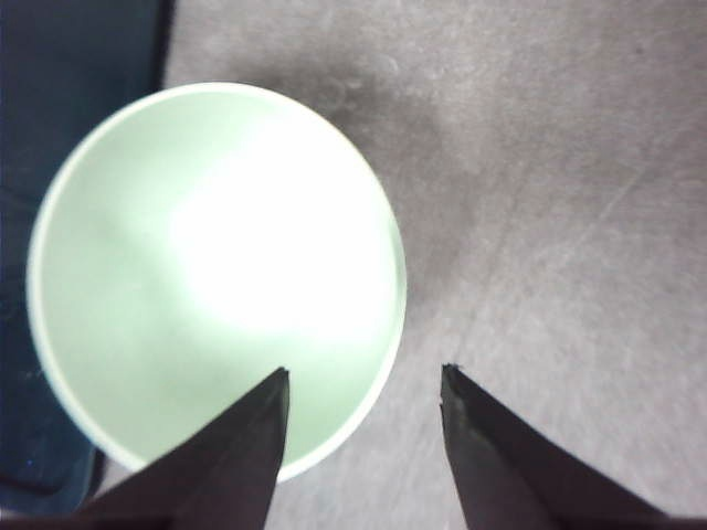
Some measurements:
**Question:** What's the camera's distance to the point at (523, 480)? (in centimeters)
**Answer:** Estimated at 7.5 cm.

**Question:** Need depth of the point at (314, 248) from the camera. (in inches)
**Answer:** Approximately 8.7 in.

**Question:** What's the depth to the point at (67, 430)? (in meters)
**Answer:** I'd say 0.239 m.

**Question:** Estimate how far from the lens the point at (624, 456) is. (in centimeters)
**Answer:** Around 19.9 cm.

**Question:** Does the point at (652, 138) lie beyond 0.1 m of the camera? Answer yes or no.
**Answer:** Yes

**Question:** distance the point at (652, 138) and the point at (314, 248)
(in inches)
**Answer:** Around 5.6 in.

